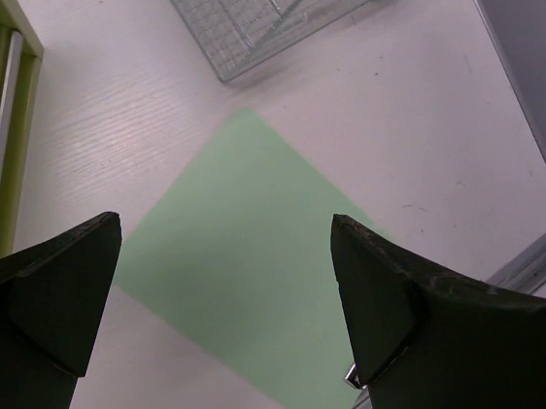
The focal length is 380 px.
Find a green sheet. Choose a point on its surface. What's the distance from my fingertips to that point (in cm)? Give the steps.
Where the fingertips would meet: pixel (223, 222), depth ≈ 14.9 cm
Green sheet: pixel (228, 258), depth ≈ 38.9 cm
Ahead = object depth - fingertip depth = 38.9 - 14.9 = 24.0 cm
Right of the fingertips ≈ -0.4 cm
Down from the fingertips ≈ 6.4 cm
Straight-line distance = sqrt(ahead^2 + right^2 + down^2) = sqrt(24.0^2 + (-0.4)^2 + 6.4^2) = 24.8 cm
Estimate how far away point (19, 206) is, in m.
0.338
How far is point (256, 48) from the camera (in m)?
0.299
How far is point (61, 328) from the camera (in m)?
0.101
